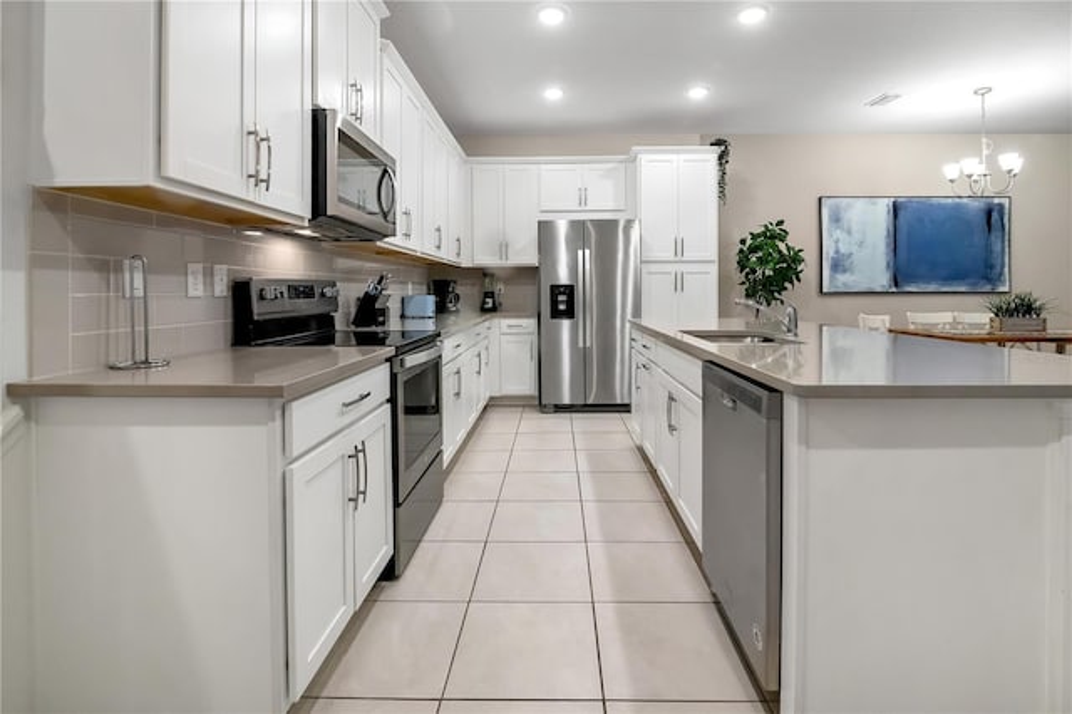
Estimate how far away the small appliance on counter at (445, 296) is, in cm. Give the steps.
Edges: (444, 279), (444, 313)
Actual span ≈ 31.6 cm
Span in pixels = 313 - 279 = 34 px
Focal length ≈ 640 px
Distance from the camera = focal length * actual span / span in pixels = 640 * 31.6 / 34 = 594.8 cm
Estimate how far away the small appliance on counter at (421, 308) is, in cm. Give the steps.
Edges: (401, 306), (436, 306)
Actual span ≈ 25.3 cm
Span in pixels = 436 - 401 = 35 px
Distance from the camera = focal length * actual span / span in pixels = 640 * 25.3 / 35 = 462.6 cm
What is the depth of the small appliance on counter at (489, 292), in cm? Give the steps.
Edges: (492, 273), (489, 312)
Actual span ≈ 39.3 cm
Span in pixels = sqrt((492 - 489)^2 + (312 - 273)^2) = 39 px
Distance from the camera = focal length * actual span / span in pixels = 640 * 39.3 / 39 = 644.9 cm
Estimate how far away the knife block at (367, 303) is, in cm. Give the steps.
Edges: (381, 273), (369, 327)
Actual span ≈ 30.9 cm
Span in pixels = sqrt((381 - 369)^2 + (327 - 273)^2) = 55 px
Distance from the camera = focal length * actual span / span in pixels = 640 * 30.9 / 55 = 359.6 cm
